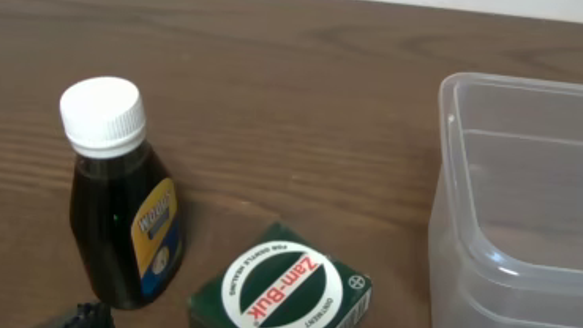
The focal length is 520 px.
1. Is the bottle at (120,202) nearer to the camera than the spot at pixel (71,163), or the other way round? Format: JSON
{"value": "bottle at (120,202)"}
